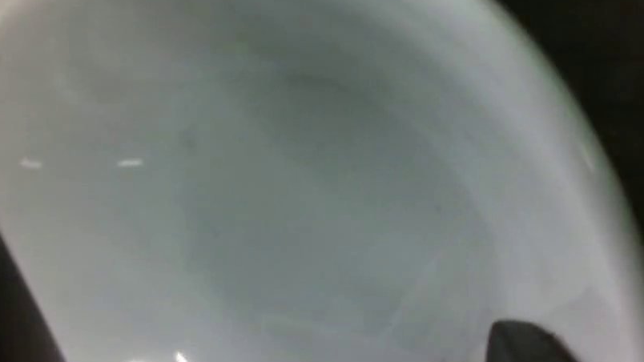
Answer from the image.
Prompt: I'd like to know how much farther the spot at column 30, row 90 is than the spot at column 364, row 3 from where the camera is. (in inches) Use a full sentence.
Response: Subtracting the depth of the spot at column 364, row 3 from that of the spot at column 30, row 90 gives 1.0 inches.

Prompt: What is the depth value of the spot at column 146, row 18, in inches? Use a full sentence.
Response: Relative to the camera, the spot at column 146, row 18 sits at a depth of 5.7 inches.

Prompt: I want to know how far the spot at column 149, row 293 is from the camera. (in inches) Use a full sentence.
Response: Measured from the camera, the spot at column 149, row 293 is 6.4 inches away.

